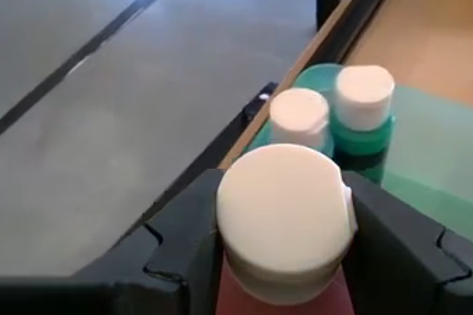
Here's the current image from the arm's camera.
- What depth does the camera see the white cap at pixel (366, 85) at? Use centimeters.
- Close to 21.5 cm.
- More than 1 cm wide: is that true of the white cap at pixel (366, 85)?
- yes
